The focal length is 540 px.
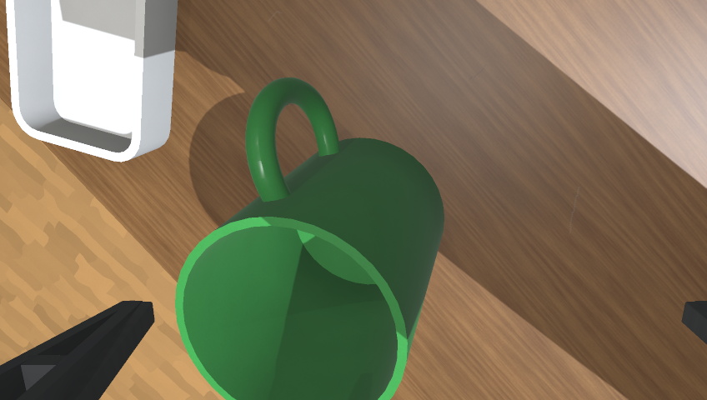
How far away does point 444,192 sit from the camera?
0.849ft

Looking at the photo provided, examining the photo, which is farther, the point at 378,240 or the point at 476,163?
the point at 476,163

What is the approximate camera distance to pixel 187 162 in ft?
0.953

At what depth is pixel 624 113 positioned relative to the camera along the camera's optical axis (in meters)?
0.227

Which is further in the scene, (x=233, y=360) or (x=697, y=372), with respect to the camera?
(x=697, y=372)

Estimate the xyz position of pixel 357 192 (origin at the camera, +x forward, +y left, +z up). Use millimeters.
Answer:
(192, -1, 3)

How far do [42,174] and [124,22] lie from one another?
114mm

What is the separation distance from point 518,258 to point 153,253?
20.4 cm

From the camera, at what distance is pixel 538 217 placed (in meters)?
0.251

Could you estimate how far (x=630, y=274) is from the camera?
0.249 meters

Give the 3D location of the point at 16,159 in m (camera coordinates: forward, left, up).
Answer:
(0.321, 0.201, 0.024)

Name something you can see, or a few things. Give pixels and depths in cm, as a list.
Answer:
- tray (93, 72): 28.4 cm
- mug (302, 285): 26.2 cm

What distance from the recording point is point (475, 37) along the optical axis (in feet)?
0.763

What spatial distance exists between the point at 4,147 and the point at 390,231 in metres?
0.263

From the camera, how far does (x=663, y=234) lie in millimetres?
239

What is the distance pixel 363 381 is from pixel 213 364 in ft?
0.180

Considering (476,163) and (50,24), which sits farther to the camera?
(50,24)

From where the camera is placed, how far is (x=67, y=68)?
11.31 inches
